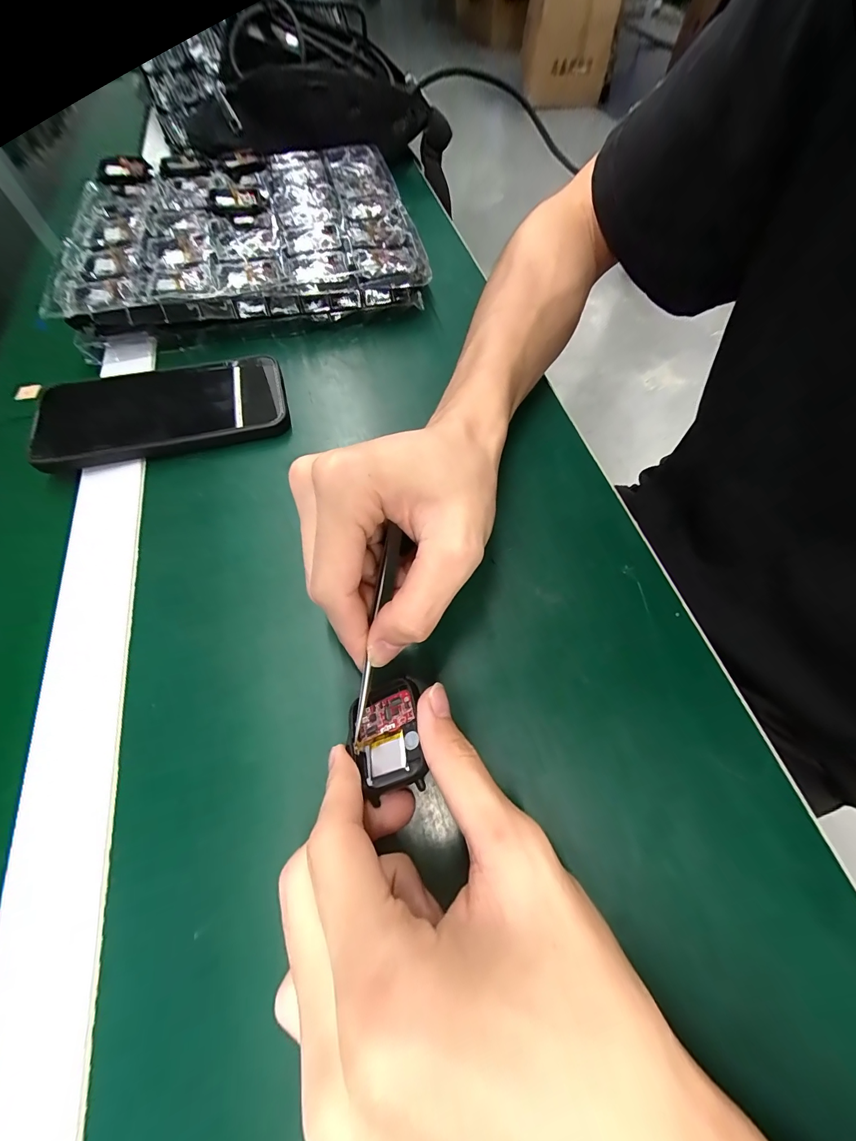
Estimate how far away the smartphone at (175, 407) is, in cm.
26.4
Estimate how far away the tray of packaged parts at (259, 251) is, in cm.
34.7
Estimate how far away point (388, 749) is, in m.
0.163
